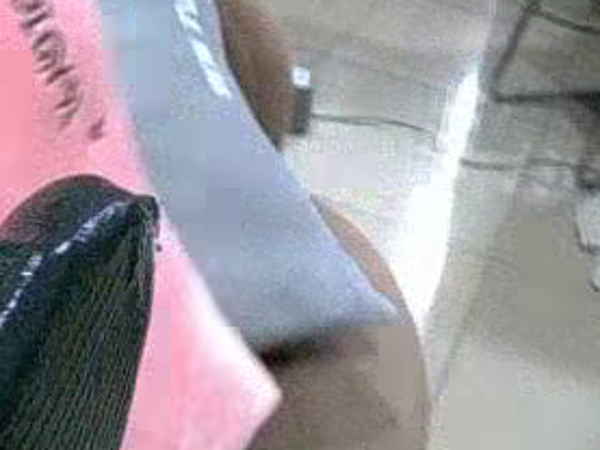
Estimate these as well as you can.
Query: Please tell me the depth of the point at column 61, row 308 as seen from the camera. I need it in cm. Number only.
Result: 7.5
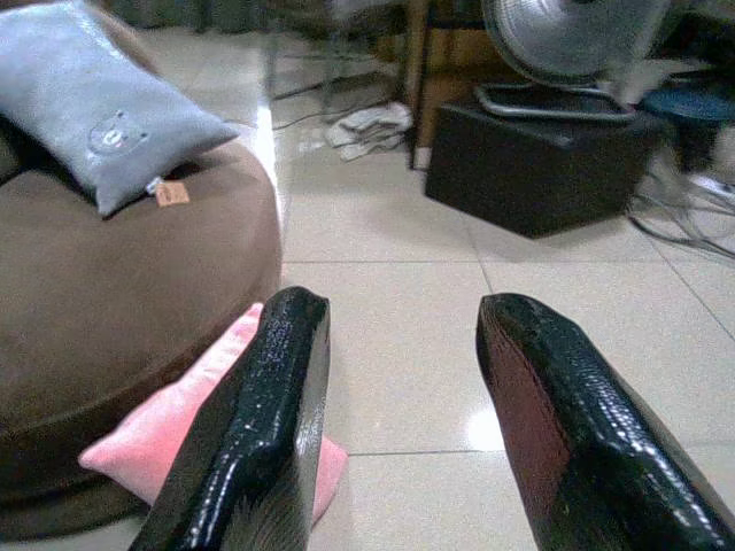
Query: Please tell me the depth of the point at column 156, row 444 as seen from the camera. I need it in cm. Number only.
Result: 52.6
